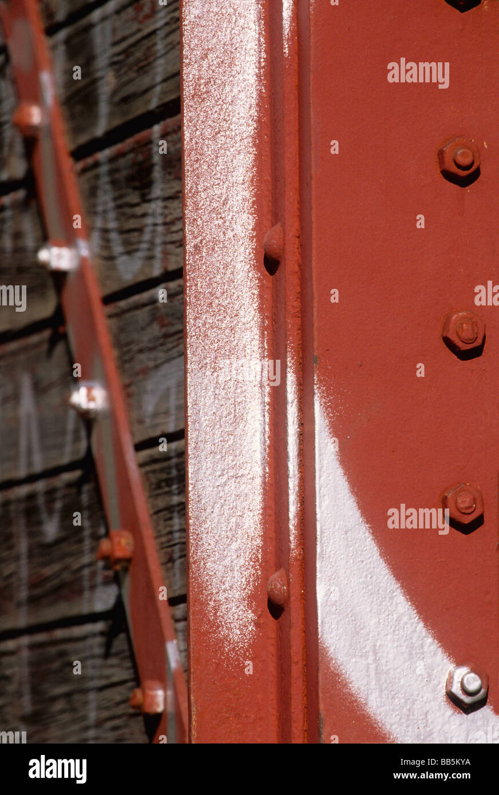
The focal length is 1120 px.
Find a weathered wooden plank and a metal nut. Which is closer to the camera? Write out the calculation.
Weathered wooden plank: at (135, 207), depth ≈ 98.3 cm
Metal nut: at (467, 686), depth ≈ 70.0 cm
Compare the depths: 70.0 < 98.3
Closer: metal nut
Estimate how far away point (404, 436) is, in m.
0.71
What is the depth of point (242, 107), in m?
0.78
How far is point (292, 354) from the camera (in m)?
0.74
